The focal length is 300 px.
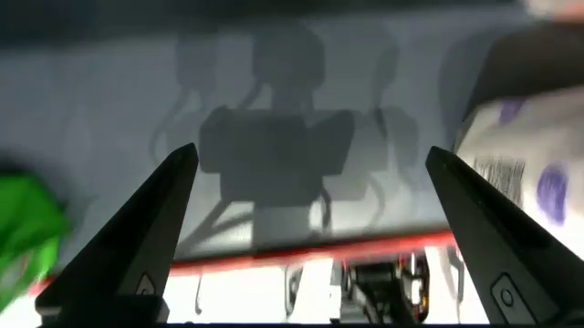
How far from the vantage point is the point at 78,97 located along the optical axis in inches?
6.97

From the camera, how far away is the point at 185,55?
179 millimetres

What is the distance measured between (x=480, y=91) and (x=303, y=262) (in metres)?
0.15

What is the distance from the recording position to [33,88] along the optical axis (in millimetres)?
176

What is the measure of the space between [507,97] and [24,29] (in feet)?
0.96

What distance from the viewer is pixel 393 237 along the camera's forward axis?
7.49 inches

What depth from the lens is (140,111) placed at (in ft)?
0.59

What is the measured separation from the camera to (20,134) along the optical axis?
176mm

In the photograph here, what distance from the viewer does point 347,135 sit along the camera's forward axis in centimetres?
18.5

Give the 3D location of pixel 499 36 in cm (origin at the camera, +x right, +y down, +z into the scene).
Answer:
(13.0, -8.0, 18.6)

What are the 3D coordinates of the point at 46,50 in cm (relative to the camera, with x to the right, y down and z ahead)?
(-14.2, -6.7, 17.5)

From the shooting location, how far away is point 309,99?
0.18 meters

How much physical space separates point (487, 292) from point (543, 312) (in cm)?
2.2

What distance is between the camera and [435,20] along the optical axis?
18.4 centimetres

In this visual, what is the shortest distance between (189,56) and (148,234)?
129 millimetres

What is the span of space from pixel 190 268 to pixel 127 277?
0.394ft

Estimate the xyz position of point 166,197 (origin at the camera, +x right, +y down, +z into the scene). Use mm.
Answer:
(-41, 10, 98)

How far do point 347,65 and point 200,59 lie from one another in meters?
0.09
